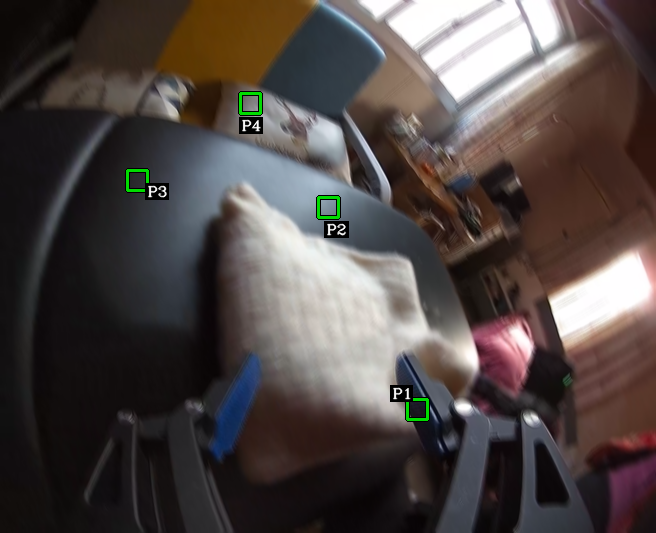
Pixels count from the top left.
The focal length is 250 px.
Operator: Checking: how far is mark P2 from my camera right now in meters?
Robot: 0.469
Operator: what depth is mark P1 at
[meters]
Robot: 0.091
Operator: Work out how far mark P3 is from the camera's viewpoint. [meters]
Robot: 0.231
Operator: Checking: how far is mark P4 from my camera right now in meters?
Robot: 0.614
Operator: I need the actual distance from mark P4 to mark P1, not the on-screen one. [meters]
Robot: 0.862
